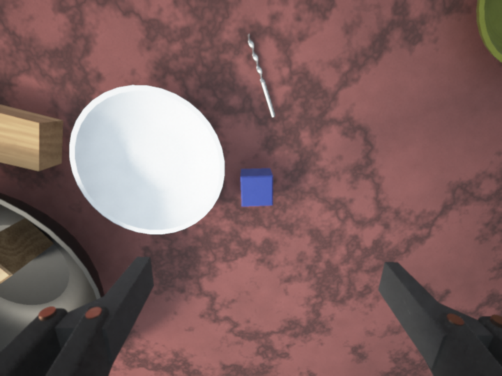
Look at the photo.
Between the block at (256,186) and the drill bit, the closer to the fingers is the block.
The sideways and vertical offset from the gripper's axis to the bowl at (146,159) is 3.3 inches to the left and 1.4 inches up.
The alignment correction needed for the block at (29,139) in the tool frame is 5.9 inches to the left and 2.1 inches up.
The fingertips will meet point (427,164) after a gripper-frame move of 5.1 inches to the right, 1.2 inches up and 3.7 inches forward.
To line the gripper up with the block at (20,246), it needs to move 6.8 inches to the left.
